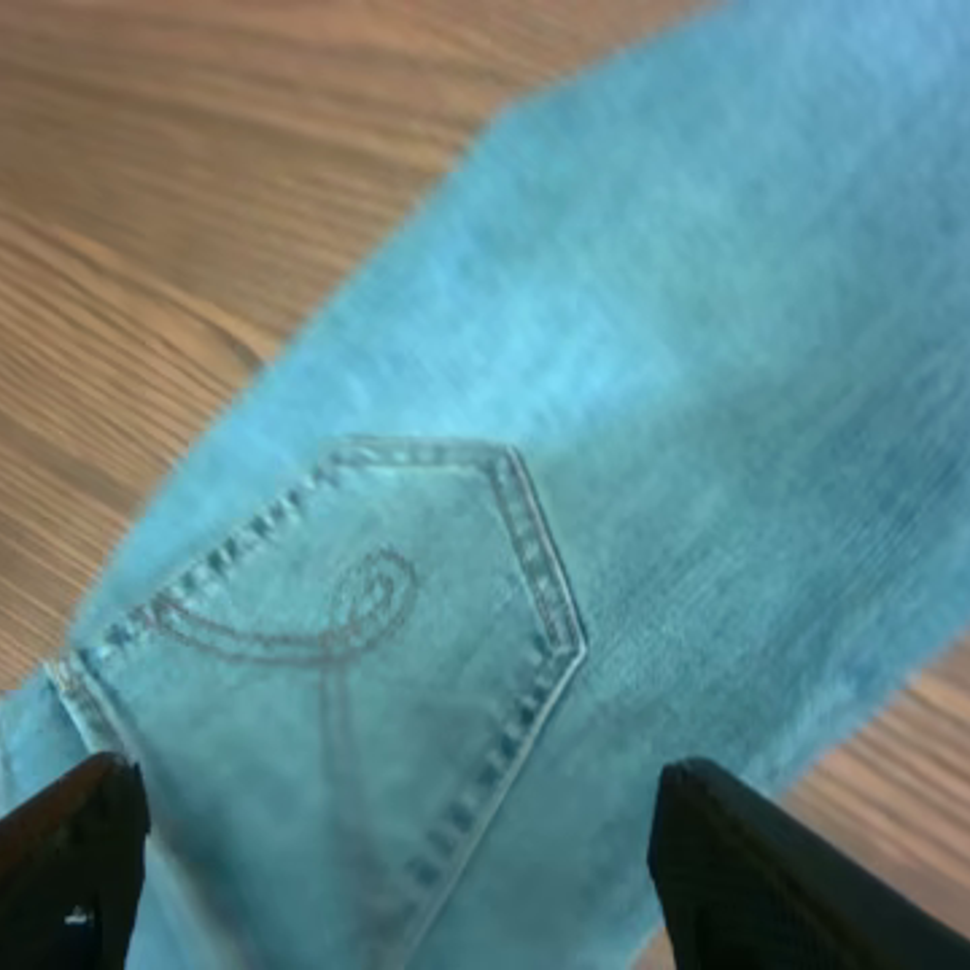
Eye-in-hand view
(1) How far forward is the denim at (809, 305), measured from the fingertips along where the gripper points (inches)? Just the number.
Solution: 7.0
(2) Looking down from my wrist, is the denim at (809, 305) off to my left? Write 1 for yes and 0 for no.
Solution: 0
